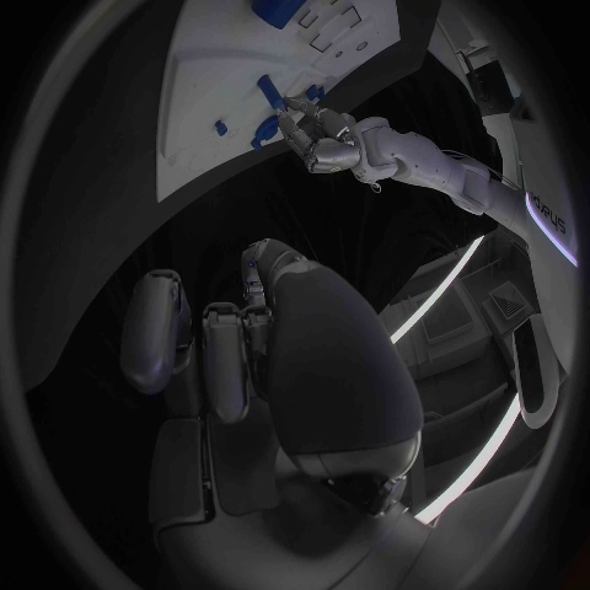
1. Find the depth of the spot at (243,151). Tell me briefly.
About 32.4 centimetres.
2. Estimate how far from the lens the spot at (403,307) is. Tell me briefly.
It's roughly 407.6 centimetres from the lens.
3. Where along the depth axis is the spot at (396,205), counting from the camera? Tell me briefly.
Estimated at 87.7 centimetres.
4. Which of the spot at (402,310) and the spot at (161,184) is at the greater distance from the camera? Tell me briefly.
Probably the spot at (402,310).
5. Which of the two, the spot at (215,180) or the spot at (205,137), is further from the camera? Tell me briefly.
Probably the spot at (215,180).
